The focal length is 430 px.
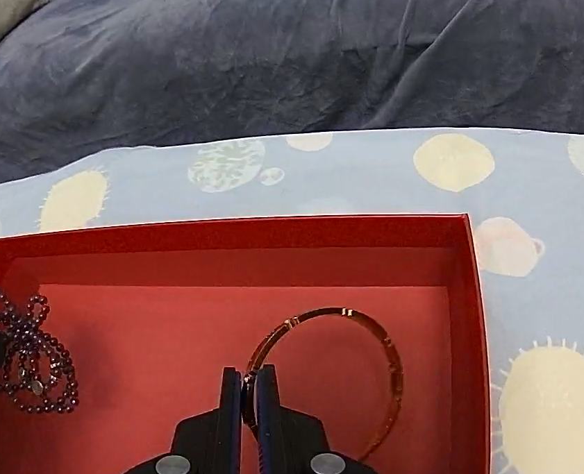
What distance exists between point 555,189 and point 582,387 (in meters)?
0.111

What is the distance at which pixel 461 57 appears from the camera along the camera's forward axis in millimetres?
580

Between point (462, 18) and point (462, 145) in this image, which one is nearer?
point (462, 145)

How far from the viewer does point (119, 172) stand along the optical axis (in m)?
0.286

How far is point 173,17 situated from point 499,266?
623mm

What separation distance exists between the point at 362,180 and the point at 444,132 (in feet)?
0.209

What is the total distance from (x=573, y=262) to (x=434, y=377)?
0.312 feet

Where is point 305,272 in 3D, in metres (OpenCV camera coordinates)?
(0.006, 0.016, 0.191)

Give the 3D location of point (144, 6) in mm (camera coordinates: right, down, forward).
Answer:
(-244, -408, 642)

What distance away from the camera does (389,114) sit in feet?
2.226

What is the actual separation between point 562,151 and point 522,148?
0.028 m

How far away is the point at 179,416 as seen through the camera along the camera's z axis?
0.173 m

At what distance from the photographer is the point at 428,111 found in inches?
26.11

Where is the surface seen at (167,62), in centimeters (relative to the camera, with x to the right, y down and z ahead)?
(-19.1, -28.2, 62.9)

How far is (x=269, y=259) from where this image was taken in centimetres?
18.6

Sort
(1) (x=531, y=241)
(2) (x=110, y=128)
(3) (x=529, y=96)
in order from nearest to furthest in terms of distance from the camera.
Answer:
(1) (x=531, y=241), (3) (x=529, y=96), (2) (x=110, y=128)

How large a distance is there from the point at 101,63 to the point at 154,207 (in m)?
0.531

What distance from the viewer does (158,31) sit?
0.611 metres

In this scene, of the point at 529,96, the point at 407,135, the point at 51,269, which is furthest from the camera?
the point at 529,96

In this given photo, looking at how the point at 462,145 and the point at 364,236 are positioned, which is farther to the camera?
the point at 462,145

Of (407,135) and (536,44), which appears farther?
(536,44)

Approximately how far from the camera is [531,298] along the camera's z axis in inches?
6.87

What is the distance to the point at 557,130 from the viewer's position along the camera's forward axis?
2.085ft
